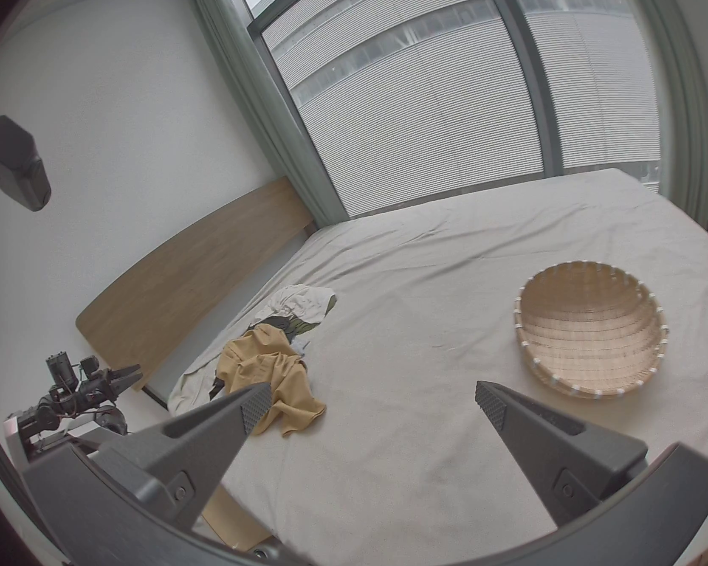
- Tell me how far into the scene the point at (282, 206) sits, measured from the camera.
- 141.9 cm.
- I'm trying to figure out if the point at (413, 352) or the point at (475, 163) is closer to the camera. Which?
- The point at (413, 352).
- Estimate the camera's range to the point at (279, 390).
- 45.0 cm.
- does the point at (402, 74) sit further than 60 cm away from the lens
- Yes.
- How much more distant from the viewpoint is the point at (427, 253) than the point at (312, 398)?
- 29.9 cm.
